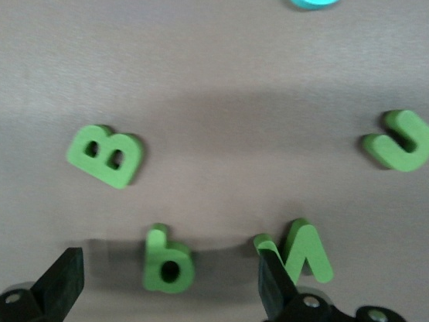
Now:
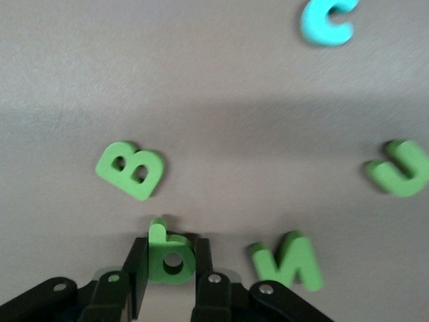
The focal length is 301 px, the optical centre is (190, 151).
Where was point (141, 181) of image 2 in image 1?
[117, 167]
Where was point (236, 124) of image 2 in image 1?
[220, 100]
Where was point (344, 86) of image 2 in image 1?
[335, 53]
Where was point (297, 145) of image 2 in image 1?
[287, 120]
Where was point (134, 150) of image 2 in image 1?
[108, 133]
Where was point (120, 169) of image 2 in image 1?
[94, 154]
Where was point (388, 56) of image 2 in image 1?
[382, 18]
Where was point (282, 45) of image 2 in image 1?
[265, 10]
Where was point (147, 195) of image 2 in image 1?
[124, 182]
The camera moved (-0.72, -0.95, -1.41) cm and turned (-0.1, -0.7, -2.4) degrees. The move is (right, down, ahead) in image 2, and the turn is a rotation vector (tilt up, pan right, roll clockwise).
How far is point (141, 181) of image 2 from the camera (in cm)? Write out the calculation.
Match in image 1: (117, 167)
Lens distortion: small
Without the rotation = (117, 167) rotated by (0.1, 0.7, 2.4) degrees = (120, 163)
Disparity in x = 120 - 141 = -21 px
Pixels from centre = 120 - 190 = -70 px
Depth = (focal length * move right - pixels from centre * move ahead) / disparity = (301 * (-0.72) - (-70) * (-1.41)) / (-21) = (-216.72 - 98.7) / (-21) = -315.42 / (-21) = 15.0 cm
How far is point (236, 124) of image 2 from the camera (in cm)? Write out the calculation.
Match in image 1: (220, 100)
Lens distortion: small
Without the rotation = (220, 100) rotated by (0.1, 0.7, 2.4) degrees = (226, 101)
Disparity in y = 101 - 124 = -23 px
Pixels from centre = 101 - 151 = -50 px
Depth = (focal length * move down - pixels from centre * move ahead) / disparity = (301 * (-0.95) - (-50) * (-1.41)) / (-23) = (-285.95 - 70.5) / (-23) = -356.45 / (-23) = 15.5 cm
